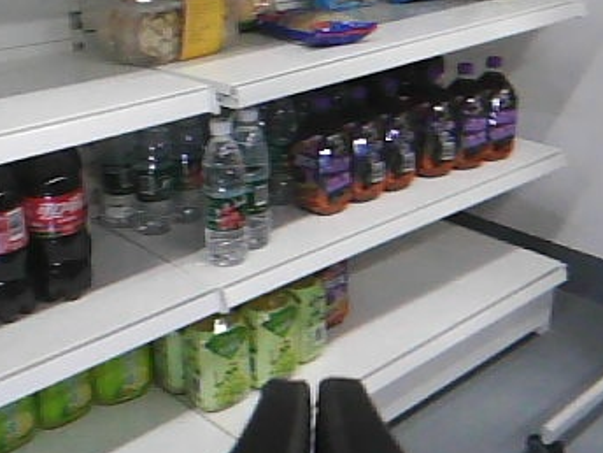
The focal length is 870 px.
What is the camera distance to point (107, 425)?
133.9cm

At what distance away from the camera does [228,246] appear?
129.2 cm

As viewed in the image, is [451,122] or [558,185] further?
[558,185]

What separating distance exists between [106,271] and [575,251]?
4.010 ft

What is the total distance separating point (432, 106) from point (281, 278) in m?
0.474

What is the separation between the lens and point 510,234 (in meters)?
2.182

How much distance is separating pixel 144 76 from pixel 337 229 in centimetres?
42.3

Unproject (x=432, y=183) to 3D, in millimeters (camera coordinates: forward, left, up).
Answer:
(1609, -242, 80)

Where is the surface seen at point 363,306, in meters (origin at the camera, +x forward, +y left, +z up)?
(1.689, -0.121, -0.156)

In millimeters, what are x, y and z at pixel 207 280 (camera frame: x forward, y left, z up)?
(1260, 137, -78)

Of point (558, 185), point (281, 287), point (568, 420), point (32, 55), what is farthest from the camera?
point (558, 185)

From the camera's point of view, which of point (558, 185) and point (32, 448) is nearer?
point (32, 448)

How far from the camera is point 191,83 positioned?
1136 millimetres

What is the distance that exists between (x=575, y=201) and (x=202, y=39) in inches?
43.98

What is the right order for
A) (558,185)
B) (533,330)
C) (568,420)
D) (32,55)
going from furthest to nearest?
(558,185) > (533,330) > (568,420) > (32,55)

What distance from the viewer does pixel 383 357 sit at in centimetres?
152.5

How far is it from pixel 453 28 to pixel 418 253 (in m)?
0.593

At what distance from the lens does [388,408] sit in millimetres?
1572

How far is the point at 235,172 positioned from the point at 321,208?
0.837 feet

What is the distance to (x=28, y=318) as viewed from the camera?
1.159 meters

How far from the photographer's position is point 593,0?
6.047 ft

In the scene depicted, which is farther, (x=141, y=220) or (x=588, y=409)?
(x=588, y=409)

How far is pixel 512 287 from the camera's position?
177.5cm
